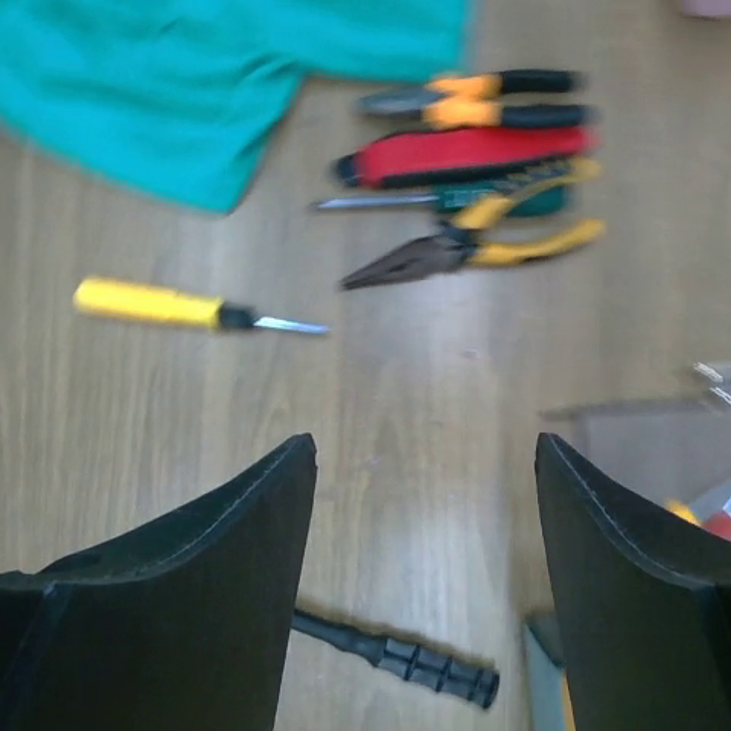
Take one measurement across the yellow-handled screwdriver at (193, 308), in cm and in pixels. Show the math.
Physical span: about 14.1 cm
Edges: (75, 293), (326, 326)
Span in the image = sqrt((326 - 75)^2 + (326 - 293)^2) = 253 px
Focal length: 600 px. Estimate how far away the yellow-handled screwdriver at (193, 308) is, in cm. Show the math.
Depth = focal length * physical span / span in the image = 600 * 14.1 / 253 = 33.4 cm
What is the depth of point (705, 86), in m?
0.409
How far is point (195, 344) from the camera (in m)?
0.355
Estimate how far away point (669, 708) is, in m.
0.066
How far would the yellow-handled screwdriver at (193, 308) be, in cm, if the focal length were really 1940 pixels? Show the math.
Depth = focal length * physical span / span in the image = 1940 * 14.1 / 253 = 108.1 cm
